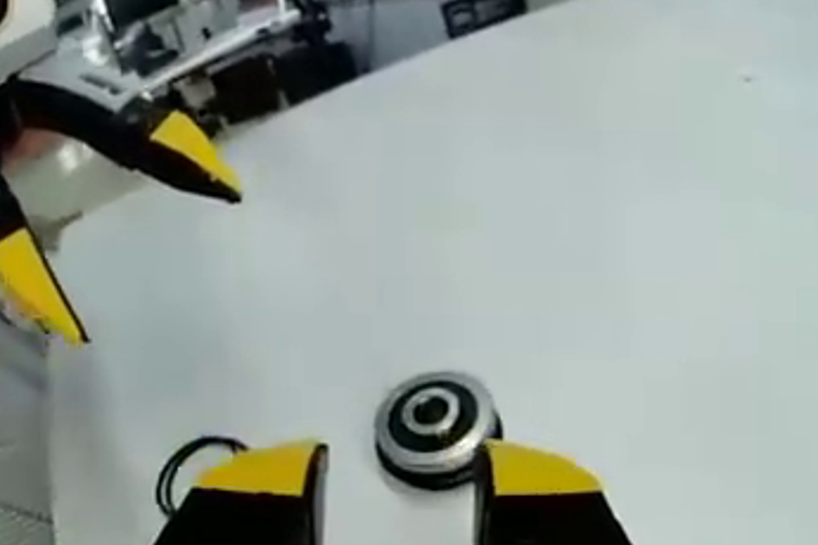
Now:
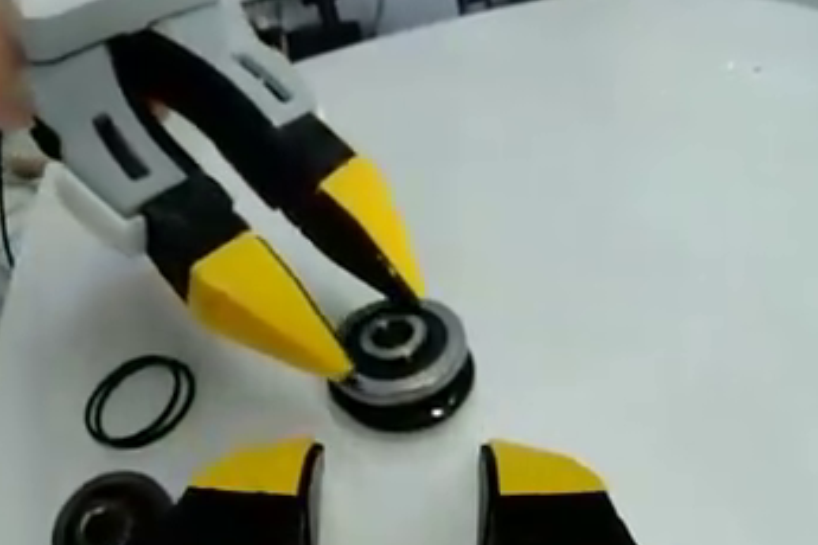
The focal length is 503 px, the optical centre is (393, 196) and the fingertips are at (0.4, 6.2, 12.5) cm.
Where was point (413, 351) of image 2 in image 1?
[450, 426]
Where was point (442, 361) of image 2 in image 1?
[474, 430]
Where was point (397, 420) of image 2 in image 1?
[435, 480]
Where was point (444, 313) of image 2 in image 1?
[472, 385]
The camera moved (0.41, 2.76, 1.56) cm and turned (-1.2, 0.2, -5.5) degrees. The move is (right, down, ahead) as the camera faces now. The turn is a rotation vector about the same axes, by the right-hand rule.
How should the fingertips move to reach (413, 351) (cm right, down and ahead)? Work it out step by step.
Match in image 1: (450, 426)
Lens distortion: too large to triangulate
Depth ≈ 13.5 cm
Right of the camera ≈ 0.6 cm
Down from the camera ≈ 4.3 cm
From the fingertips = (right, down, depth) - fingertips = (0.6, 4.3, 13.5) - (0.4, 6.2, 12.5) = (0.2, -1.9, 1.0) cm
Between the fingers? no
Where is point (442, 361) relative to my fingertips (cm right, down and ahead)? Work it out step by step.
Match in image 1: (474, 430)
Lens distortion: too large to triangulate
Depth ≈ 13.3 cm
Right of the camera ≈ 1.4 cm
Down from the camera ≈ 4.5 cm
From the fingertips = (right, down, depth) - fingertips = (1.4, 4.5, 13.3) - (0.4, 6.2, 12.5) = (1.0, -1.7, 0.8) cm
Between the fingers? maybe
